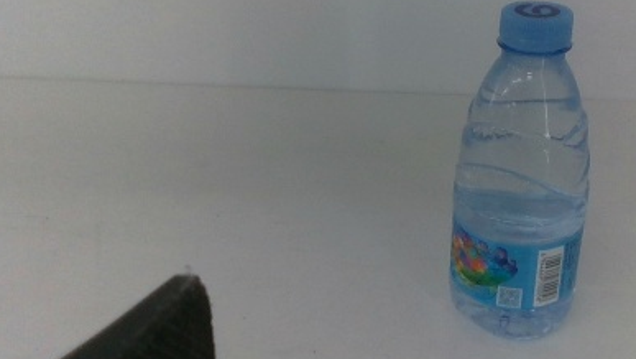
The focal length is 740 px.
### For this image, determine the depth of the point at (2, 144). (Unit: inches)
The camera is 23.0 inches from the point at (2, 144).

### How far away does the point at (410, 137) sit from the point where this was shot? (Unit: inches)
23.0 inches or so.

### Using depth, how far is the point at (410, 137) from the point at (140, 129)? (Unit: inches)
I'd say 8.3 inches.

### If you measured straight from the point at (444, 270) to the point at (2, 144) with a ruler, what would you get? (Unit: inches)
I'd say 13.8 inches.

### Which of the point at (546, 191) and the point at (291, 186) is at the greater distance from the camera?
The point at (291, 186) is the farther one.

